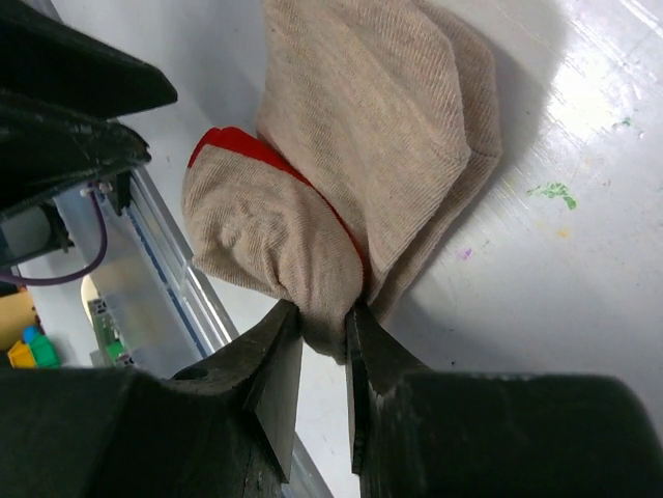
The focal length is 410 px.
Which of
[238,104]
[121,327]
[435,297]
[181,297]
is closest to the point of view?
[435,297]

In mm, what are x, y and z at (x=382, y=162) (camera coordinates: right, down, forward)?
(11, -22, 104)

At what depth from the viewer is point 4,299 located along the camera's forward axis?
2.007m

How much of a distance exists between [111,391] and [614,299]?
93 mm

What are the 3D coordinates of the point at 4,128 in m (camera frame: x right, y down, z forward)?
(-0.098, -0.035, 0.117)

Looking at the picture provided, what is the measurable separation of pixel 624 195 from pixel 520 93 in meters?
0.029

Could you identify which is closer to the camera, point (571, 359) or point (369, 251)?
point (571, 359)

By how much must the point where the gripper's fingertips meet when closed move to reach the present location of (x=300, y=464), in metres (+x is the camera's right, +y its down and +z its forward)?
(-0.019, 0.117, 0.102)

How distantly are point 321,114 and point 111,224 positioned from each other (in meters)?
0.423

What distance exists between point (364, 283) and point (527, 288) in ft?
0.163

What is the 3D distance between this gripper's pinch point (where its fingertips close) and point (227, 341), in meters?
0.160

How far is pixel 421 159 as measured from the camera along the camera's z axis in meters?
0.094

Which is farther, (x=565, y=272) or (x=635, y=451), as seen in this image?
(x=565, y=272)

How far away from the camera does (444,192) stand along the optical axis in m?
0.093

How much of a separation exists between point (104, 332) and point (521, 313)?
33.09 inches

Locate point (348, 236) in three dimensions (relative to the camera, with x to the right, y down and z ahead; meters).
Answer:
(0.003, -0.003, 0.129)

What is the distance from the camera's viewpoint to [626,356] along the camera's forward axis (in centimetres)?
8.7

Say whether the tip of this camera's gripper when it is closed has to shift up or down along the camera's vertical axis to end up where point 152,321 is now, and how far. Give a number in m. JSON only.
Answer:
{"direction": "down", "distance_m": 0.063}

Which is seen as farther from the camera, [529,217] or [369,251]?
[369,251]

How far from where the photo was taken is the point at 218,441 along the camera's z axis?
0.055 meters

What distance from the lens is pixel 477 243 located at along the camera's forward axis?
0.349 ft

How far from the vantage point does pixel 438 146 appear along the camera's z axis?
0.291ft

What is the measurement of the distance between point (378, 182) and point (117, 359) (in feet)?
2.556

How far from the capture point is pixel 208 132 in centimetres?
14.1

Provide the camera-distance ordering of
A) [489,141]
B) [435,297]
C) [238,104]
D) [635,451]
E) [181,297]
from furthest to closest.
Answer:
[181,297]
[238,104]
[435,297]
[489,141]
[635,451]

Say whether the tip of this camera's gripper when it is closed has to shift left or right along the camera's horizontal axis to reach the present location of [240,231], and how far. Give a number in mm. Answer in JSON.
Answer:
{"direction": "left", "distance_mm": 26}

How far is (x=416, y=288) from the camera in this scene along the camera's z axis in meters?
0.129
